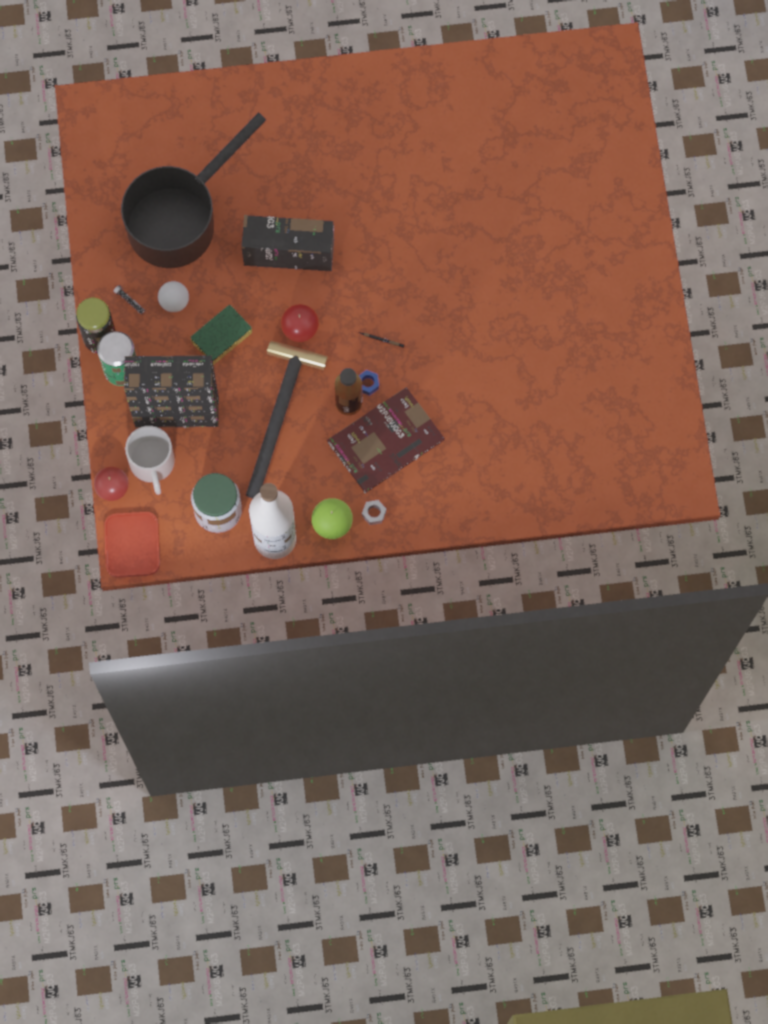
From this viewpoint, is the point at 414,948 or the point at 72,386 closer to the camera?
the point at 414,948

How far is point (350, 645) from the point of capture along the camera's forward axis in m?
4.21

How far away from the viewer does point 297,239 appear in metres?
4.60

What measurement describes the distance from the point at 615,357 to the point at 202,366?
2.597 feet

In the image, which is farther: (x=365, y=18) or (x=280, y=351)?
(x=365, y=18)

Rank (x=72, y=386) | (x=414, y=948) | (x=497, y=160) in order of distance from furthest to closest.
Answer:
(x=72, y=386) → (x=414, y=948) → (x=497, y=160)

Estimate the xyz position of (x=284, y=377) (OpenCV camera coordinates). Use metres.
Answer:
(-0.184, -0.249, 4.602)

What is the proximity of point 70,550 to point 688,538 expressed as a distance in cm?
136.7

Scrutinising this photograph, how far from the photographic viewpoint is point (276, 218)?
181.61 inches

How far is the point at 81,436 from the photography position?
5.57 metres

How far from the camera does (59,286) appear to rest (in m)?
5.67

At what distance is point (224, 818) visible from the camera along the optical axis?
5.33 meters

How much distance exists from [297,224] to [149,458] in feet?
1.68

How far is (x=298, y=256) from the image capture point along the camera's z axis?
181.96 inches

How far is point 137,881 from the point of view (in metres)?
5.29

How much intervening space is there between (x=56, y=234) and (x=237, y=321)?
47.63 inches

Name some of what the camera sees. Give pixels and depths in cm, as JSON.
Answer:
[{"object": "sponge", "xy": [221, 334], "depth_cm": 462.0}, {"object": "ball", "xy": [173, 296], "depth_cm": 460.9}]

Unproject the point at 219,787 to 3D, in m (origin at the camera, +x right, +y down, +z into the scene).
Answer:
(-0.353, 0.591, 5.333)
